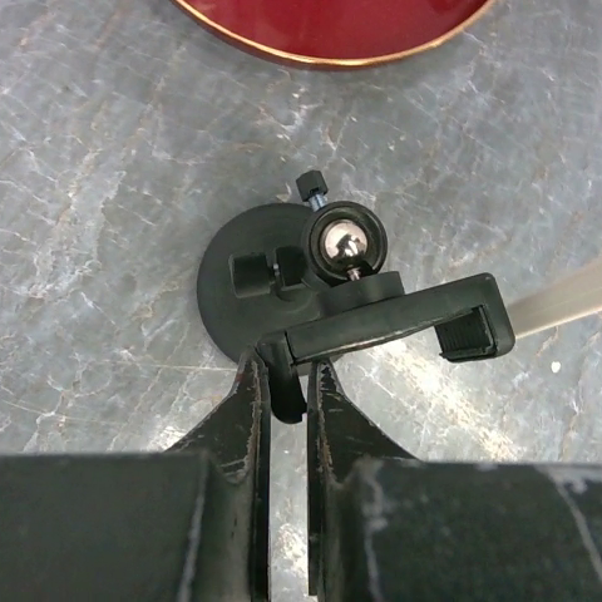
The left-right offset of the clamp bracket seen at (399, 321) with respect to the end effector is 1 in to the right.
